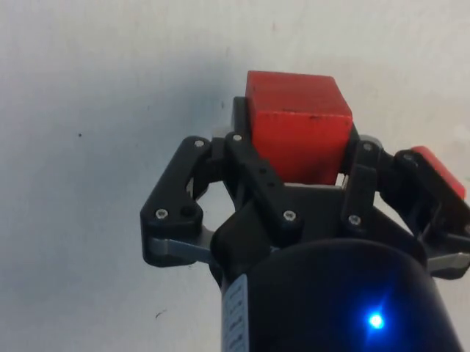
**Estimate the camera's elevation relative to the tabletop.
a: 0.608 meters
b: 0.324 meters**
b

